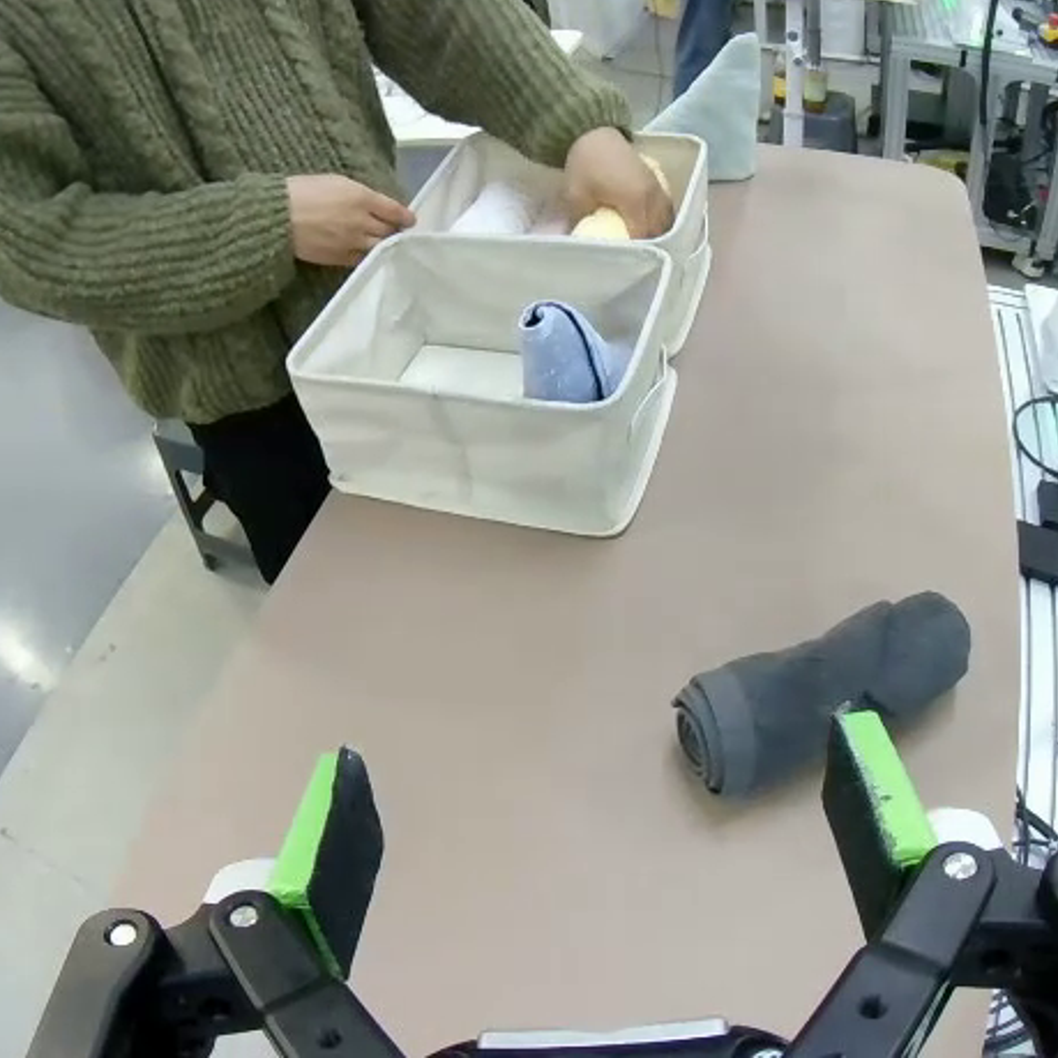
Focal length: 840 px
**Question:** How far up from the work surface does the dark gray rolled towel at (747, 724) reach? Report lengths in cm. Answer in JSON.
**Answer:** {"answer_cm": 7.7}

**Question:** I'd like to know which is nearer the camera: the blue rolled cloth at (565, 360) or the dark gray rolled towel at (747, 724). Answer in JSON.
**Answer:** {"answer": "dark gray rolled towel"}

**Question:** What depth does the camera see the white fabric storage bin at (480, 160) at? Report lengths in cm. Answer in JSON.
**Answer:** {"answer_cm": 91.5}

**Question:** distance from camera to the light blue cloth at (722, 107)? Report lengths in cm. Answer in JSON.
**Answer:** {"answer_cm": 94.4}

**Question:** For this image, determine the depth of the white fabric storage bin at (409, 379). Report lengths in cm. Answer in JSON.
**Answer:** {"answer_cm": 82.5}

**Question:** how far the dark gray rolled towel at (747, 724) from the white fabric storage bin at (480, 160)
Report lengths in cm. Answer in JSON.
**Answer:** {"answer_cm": 72.0}

